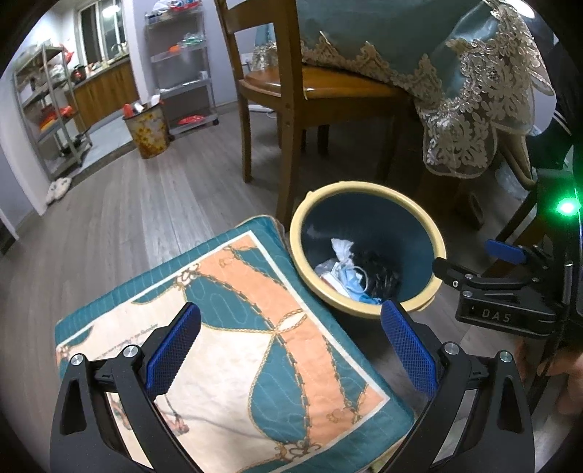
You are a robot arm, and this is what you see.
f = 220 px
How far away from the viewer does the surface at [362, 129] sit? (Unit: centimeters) Maybe 115.6 centimeters.
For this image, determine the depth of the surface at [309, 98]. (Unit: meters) About 0.376 meters from the camera.
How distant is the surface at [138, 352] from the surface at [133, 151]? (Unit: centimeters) Best guess: 161.4 centimeters.
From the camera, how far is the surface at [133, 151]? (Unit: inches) Somewhere near 45.1 inches.
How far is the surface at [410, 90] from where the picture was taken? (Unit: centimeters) I'd estimate 40.6 centimeters.
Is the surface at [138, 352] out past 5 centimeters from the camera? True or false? true
